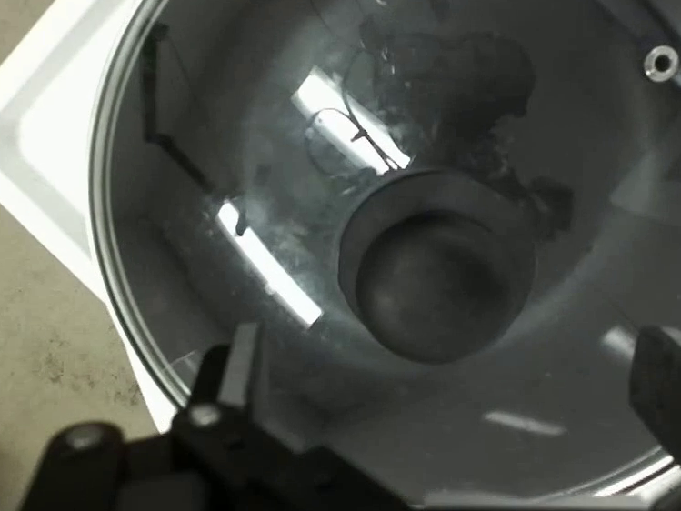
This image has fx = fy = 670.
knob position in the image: column 435, row 289
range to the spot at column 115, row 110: 24 centimeters
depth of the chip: no chip in view
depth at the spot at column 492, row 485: 29 centimeters
